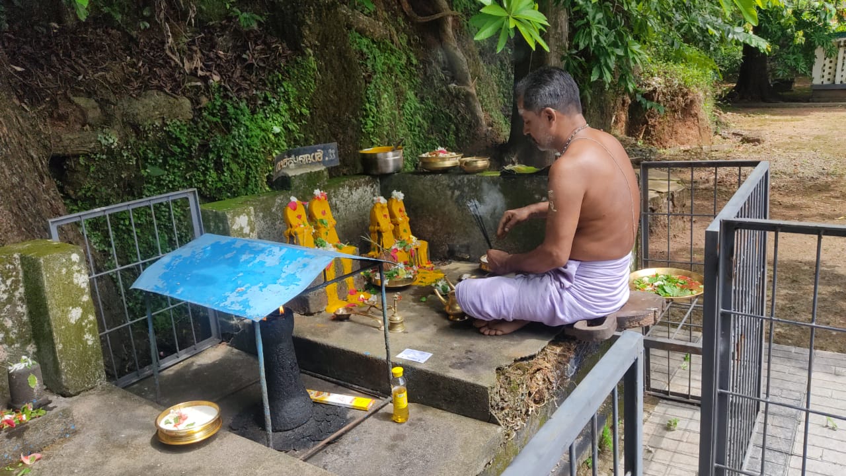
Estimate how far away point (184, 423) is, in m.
2.973
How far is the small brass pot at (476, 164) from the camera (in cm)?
628.5
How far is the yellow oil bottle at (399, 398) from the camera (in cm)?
384.4
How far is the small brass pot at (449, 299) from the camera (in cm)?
475.4
